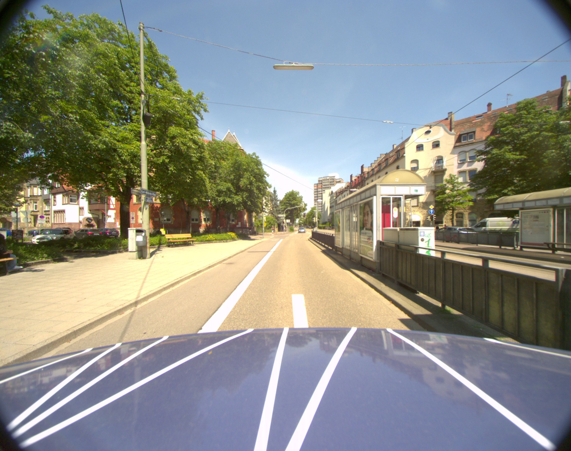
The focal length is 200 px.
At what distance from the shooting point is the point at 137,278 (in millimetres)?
6121

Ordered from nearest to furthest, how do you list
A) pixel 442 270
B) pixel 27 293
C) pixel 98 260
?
pixel 442 270 < pixel 27 293 < pixel 98 260

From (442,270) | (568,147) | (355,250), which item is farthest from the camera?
(568,147)

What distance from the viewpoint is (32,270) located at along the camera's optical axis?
21.7 feet

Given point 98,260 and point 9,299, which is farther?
point 98,260

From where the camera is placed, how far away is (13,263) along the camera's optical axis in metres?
5.72

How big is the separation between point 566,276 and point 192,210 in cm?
3827

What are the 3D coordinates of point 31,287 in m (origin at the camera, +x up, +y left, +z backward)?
(-1.49, 6.39, -5.02)

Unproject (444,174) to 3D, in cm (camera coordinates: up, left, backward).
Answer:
(934, -2800, -3556)

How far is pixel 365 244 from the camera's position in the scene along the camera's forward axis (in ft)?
20.6

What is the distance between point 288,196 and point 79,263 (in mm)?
55381

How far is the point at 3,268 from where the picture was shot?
5347 mm

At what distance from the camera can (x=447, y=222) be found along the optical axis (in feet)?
116

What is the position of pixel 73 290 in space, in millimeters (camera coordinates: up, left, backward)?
(-1528, 5239, -4925)

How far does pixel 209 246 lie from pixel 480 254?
1669cm

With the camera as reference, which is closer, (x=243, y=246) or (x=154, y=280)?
(x=154, y=280)

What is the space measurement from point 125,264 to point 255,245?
10.2m

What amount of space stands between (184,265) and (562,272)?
13731 mm

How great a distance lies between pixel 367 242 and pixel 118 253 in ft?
38.5

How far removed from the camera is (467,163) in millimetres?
33587

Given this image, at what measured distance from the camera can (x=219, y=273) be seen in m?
7.39

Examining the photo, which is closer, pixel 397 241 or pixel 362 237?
pixel 397 241

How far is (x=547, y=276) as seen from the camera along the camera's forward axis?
637cm
